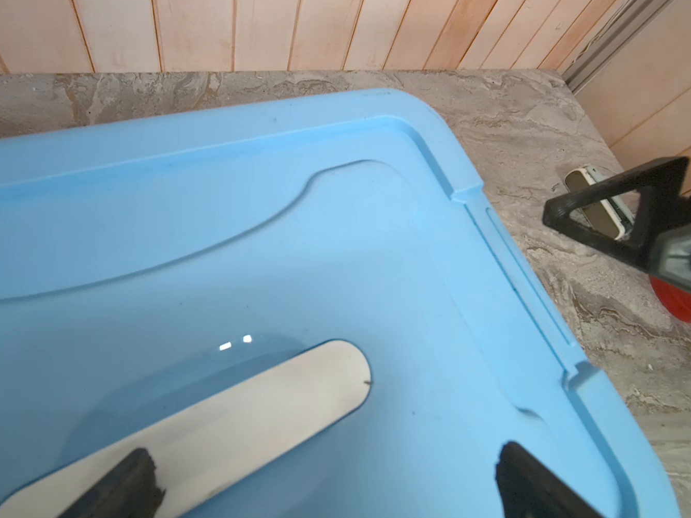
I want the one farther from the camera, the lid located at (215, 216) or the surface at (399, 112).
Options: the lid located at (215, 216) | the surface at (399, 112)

the surface at (399, 112)

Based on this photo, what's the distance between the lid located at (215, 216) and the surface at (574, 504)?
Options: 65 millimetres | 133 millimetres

133 millimetres

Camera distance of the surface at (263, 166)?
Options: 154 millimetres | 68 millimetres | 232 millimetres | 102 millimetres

154 millimetres

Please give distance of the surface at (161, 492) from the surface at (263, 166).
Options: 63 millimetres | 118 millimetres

118 millimetres

